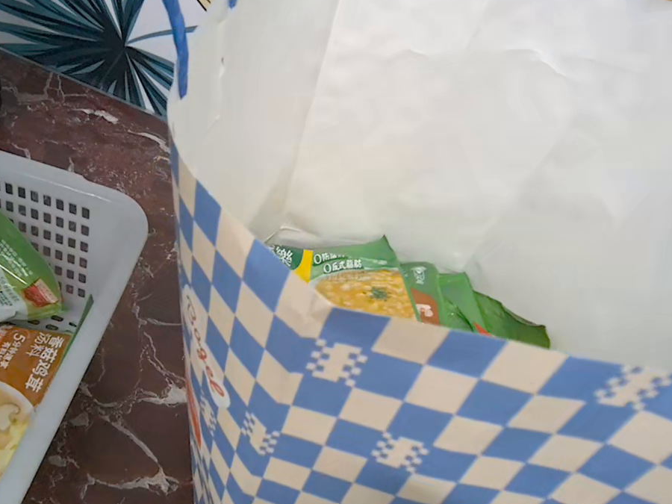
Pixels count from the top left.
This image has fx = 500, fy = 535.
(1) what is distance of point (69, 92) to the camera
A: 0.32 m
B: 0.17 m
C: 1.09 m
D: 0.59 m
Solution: D
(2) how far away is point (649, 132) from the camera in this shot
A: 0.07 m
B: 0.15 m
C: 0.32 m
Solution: C
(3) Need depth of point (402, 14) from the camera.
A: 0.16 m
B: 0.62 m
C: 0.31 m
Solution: C
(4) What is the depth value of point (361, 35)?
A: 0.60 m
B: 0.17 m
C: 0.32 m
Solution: C
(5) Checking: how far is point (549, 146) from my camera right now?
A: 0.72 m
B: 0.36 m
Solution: B
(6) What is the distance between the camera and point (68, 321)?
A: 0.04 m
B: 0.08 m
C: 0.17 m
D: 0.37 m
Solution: D
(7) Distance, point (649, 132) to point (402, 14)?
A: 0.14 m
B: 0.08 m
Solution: A
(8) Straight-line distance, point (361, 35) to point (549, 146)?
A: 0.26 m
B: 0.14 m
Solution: B
